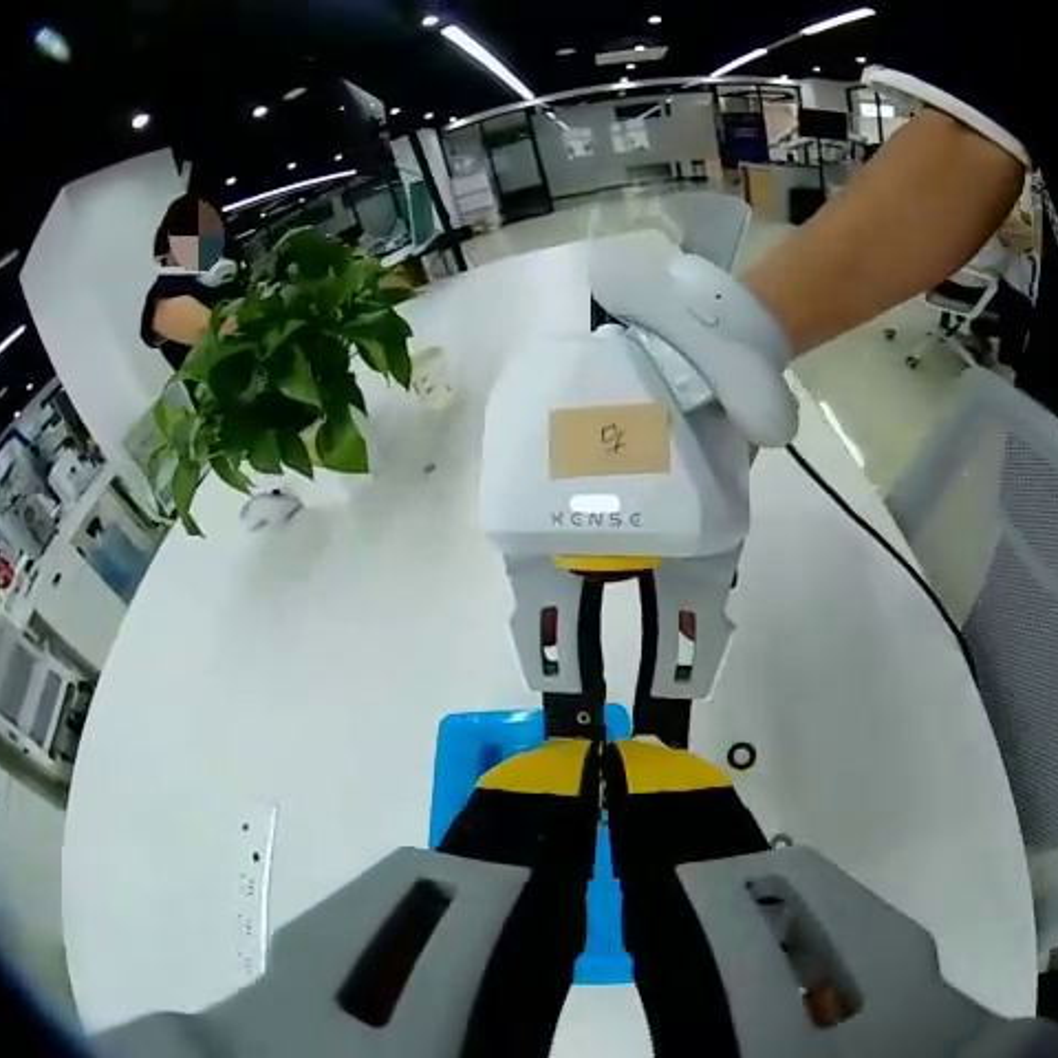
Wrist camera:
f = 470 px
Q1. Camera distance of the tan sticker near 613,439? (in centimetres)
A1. 10 centimetres

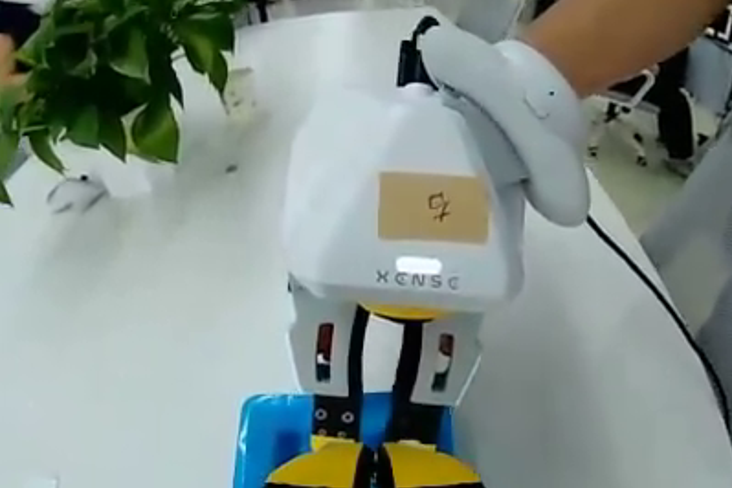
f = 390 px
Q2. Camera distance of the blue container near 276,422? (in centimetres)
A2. 23 centimetres

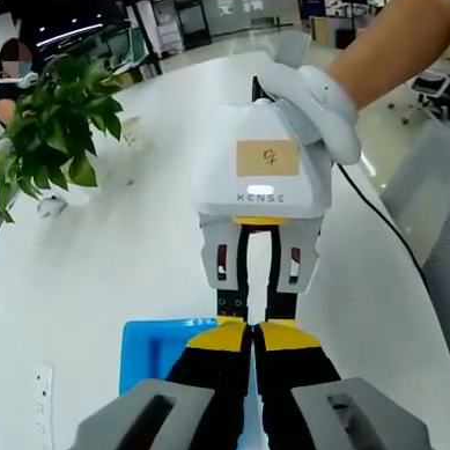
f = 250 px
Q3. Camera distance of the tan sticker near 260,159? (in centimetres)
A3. 10 centimetres

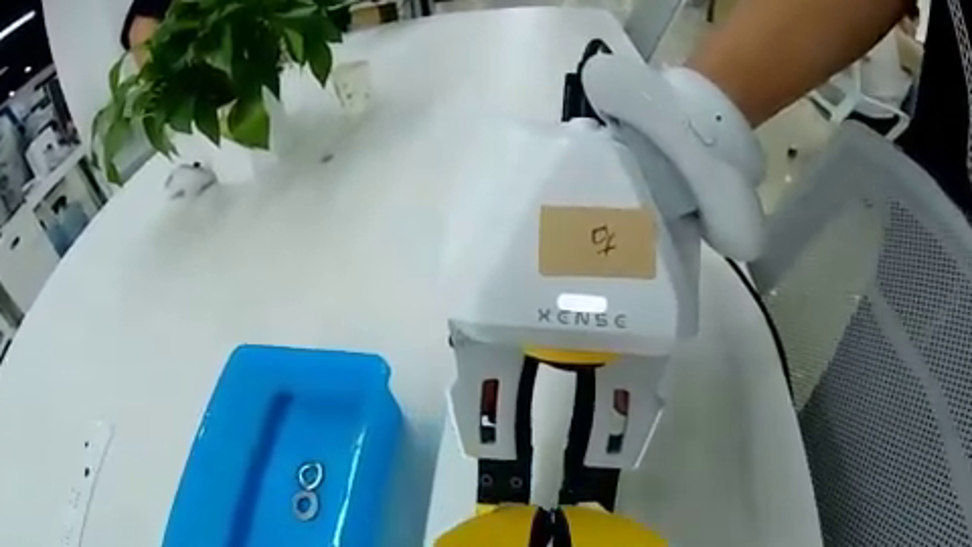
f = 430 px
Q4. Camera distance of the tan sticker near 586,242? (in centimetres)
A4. 9 centimetres

